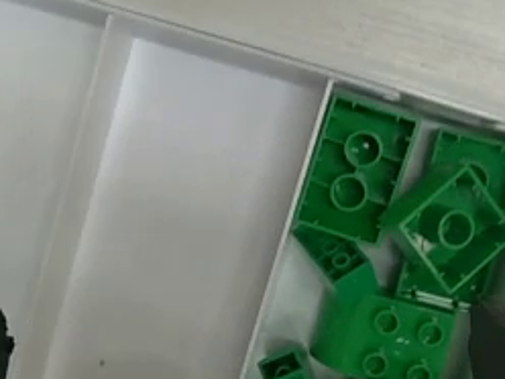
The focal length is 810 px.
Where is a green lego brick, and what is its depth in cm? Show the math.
Pixel: (367, 137)
Edge pixels: (334, 235), (377, 105)
Apparent span = sqrt((377 - 334)^2 + (235 - 105)^2) = 137 px
Physical span ≈ 4.8 cm
Depth = focal length * physical span / apparent span = 810 * 4.8 / 137 = 28.4 cm
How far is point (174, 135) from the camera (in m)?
0.313
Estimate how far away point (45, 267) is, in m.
0.322
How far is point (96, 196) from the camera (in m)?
0.318
